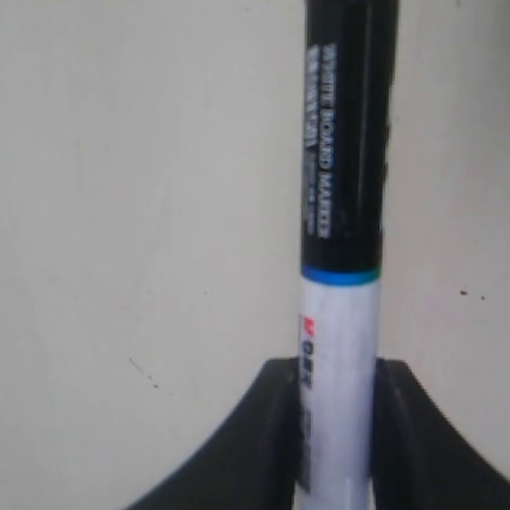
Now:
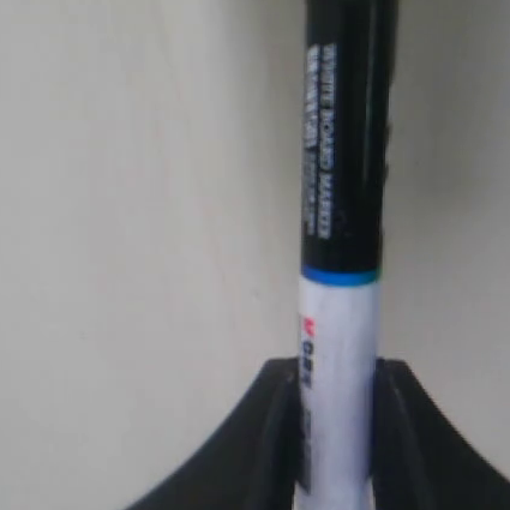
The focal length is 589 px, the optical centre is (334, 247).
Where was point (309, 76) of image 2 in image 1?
moved
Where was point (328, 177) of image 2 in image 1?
moved
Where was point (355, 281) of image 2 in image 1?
moved
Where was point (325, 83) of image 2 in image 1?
moved
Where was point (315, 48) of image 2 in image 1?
moved
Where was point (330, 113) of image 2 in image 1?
moved
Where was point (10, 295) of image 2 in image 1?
out of view
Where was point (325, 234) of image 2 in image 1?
moved
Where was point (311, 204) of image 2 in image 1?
moved
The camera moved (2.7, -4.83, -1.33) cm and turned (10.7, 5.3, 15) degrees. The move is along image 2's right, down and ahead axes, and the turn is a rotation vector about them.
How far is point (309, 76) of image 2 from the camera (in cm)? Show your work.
Same point in image 1: it moved, so can't triangulate
Estimated depth ≈ 8.8 cm
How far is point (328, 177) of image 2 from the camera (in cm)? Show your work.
Same point in image 1: it moved, so can't triangulate
Estimated depth ≈ 8.9 cm
